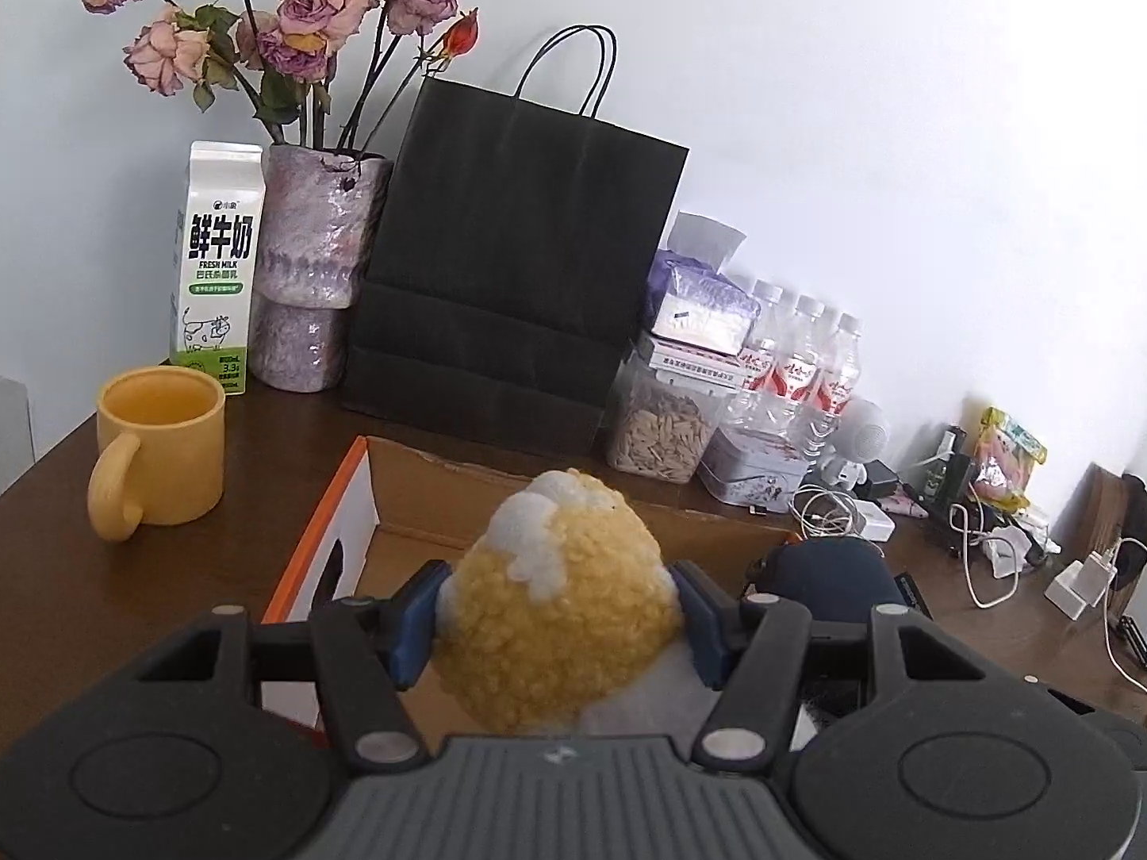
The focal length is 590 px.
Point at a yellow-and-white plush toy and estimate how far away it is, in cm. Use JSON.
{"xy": [558, 616], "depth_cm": 11.2}
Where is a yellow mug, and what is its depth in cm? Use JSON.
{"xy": [158, 412], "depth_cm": 35.6}
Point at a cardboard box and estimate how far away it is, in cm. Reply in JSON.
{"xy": [396, 508], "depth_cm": 39.8}
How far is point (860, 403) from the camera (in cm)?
70.0
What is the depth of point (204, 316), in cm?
45.3
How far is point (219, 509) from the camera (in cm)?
36.3
